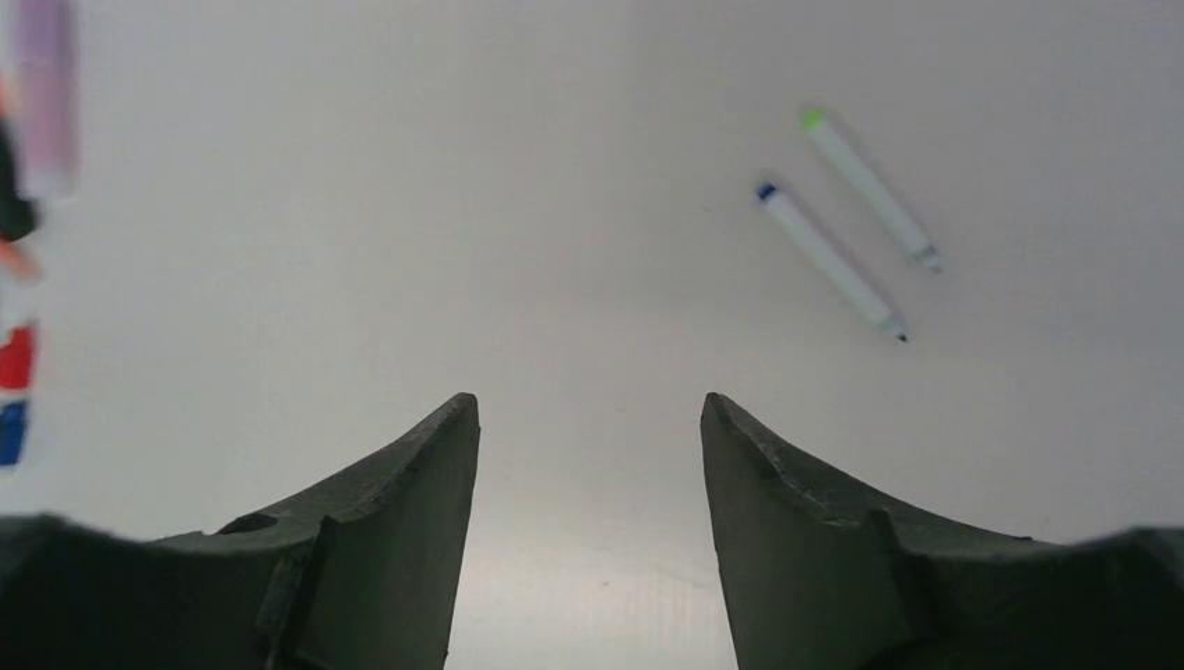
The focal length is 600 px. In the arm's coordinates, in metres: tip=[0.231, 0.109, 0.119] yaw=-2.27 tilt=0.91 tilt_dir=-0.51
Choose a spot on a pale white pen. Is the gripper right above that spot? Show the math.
Pale white pen: pixel (824, 257)
Spot straight below the gripper: (653, 372)
Offset right in the image ≈ 0.069 m
Offset up in the image ≈ 0.047 m
Image right, in the arm's axes = (cos(yaw), sin(yaw)) = (cos(-2.27), sin(-2.27)) = (-0.644, -0.765)
Image up, in the arm's axes = (-sin(yaw), cos(yaw)) = (0.765, -0.644)
Move = offset right × image right + offset up × image up = 0.069 × (-0.644, -0.765) + 0.047 × (0.765, -0.644) = (-0.008, -0.083) m
Goal = tip + move = (0.231, 0.109) + (-0.008, -0.083) = (0.223, 0.026) m
Length of the move = √((-0.008)² + (-0.083)²) = 0.083 m
Lined up (within 0.02 m)? 0.083 ≥ 0.02, so no
